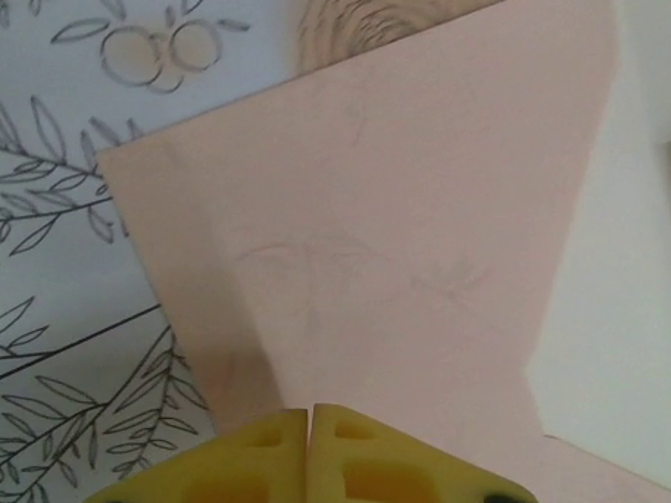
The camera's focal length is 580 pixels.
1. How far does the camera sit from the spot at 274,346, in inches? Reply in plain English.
Maybe 4.1 inches.
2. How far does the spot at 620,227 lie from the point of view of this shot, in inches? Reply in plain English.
About 5.2 inches from the camera.
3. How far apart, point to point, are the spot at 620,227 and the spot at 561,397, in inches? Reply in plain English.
1.6 inches
